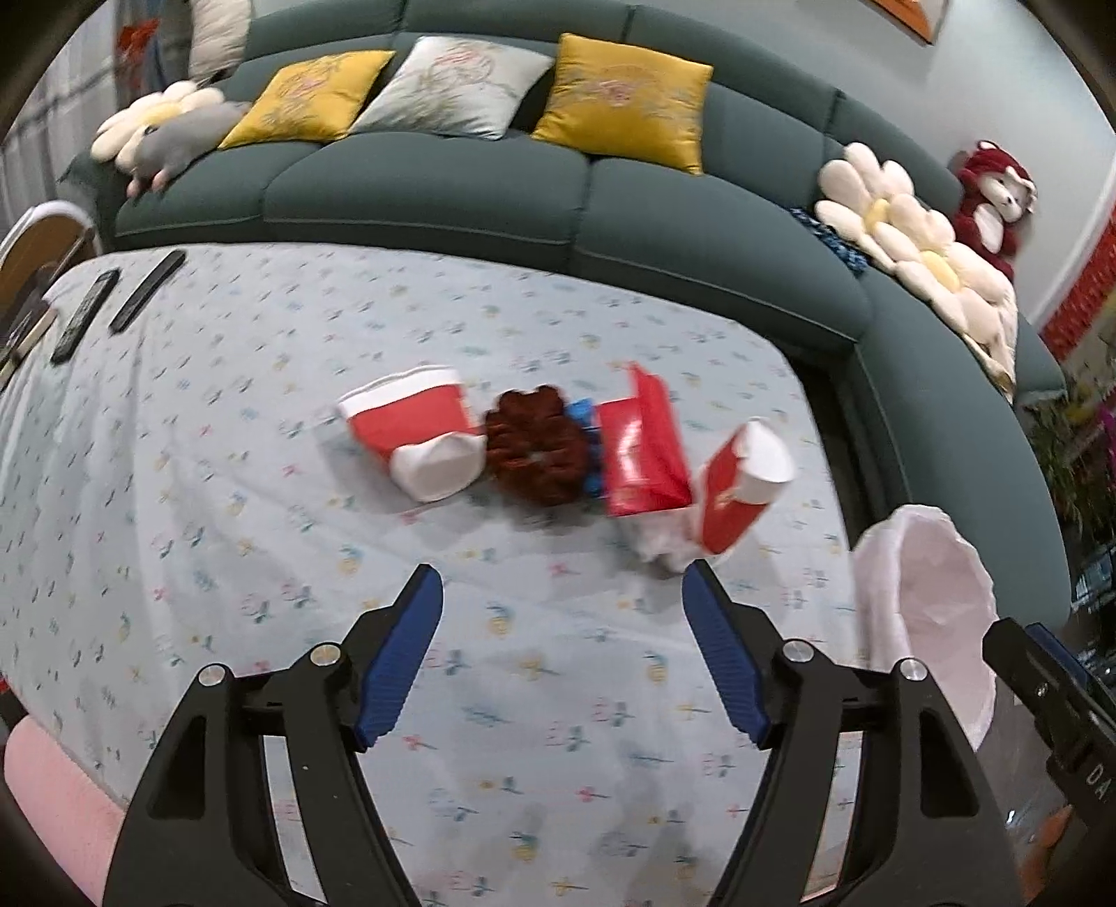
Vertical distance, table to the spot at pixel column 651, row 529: 27 mm
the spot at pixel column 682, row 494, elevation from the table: 52 mm
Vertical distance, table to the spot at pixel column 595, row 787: 0 mm
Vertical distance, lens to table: 243 mm
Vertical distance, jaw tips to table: 118 mm
